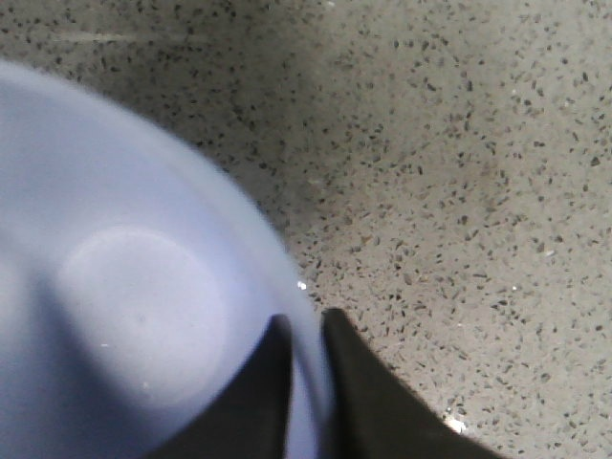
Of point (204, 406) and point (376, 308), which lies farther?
point (376, 308)

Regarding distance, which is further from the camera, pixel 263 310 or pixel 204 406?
pixel 263 310

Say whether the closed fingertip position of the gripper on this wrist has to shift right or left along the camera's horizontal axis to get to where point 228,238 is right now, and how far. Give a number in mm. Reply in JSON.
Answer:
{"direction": "left", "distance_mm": 27}

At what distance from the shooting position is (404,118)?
16.4 centimetres

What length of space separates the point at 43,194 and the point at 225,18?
0.085 meters

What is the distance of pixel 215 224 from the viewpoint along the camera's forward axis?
6.00 inches

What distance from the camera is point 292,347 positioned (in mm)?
102

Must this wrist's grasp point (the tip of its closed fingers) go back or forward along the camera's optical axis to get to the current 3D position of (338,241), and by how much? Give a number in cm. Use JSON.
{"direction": "forward", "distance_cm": 4.9}

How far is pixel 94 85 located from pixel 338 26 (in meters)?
0.089

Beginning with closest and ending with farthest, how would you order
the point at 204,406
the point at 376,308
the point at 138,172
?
the point at 204,406 < the point at 138,172 < the point at 376,308

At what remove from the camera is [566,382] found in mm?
164

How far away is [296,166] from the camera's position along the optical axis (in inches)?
6.55

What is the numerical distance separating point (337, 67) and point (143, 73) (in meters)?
0.068

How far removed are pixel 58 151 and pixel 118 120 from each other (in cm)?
3.2

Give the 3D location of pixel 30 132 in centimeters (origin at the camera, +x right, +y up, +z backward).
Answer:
(-7.8, 2.4, -13.3)

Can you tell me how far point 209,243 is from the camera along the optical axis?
0.510 ft

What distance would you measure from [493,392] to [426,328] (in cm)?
3.2

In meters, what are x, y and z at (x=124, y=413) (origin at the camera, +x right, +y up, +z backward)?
(-0.064, -0.067, -0.162)

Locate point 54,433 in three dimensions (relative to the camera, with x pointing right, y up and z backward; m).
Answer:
(-0.086, -0.072, -0.159)

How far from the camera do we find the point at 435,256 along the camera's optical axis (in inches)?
6.49

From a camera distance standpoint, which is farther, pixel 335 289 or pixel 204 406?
pixel 335 289

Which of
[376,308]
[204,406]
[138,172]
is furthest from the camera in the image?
[376,308]

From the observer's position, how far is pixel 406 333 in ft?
0.545

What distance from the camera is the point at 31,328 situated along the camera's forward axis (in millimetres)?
161

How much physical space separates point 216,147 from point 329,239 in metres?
0.052

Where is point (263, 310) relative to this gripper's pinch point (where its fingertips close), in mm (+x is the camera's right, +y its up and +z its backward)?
(-15, 3, -31)

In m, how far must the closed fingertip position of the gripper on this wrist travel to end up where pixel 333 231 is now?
0.057
